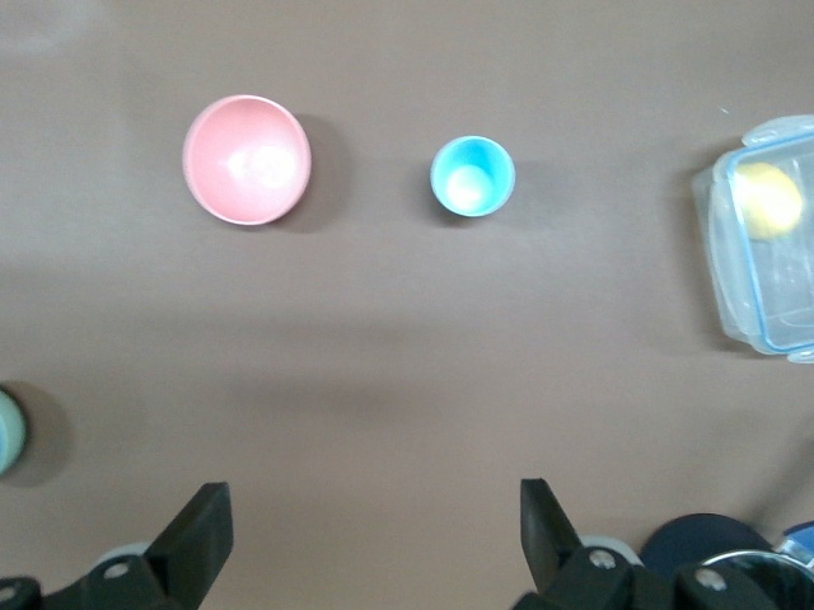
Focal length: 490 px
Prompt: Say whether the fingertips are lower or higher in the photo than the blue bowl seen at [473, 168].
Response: Lower

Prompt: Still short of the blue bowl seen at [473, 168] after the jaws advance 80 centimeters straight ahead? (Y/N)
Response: N

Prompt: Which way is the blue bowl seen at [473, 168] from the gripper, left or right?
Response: Right

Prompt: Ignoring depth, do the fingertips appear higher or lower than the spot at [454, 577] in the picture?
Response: Higher

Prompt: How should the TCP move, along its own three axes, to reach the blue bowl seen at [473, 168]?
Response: Right 8.5 centimeters, then up 16.8 centimeters, then forward 40.1 centimeters

